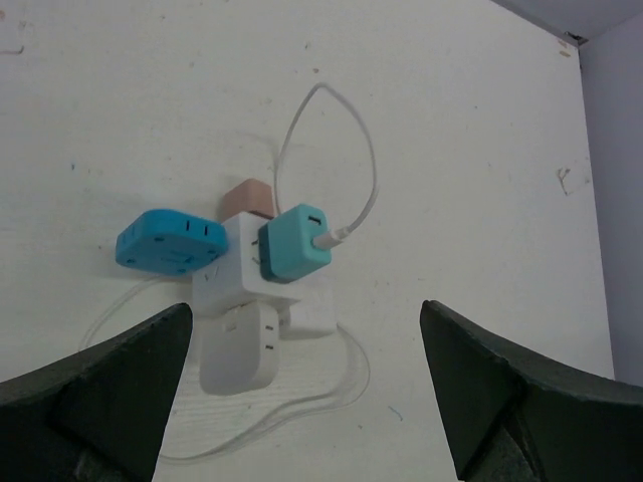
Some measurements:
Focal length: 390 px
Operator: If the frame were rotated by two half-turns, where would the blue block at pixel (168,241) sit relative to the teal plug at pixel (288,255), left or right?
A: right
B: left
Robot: B
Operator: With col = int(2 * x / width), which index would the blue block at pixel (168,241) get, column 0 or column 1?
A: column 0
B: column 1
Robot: A
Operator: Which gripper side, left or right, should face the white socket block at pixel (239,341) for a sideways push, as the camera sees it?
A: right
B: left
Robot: B
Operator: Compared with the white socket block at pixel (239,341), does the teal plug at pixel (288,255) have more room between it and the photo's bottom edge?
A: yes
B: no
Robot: A
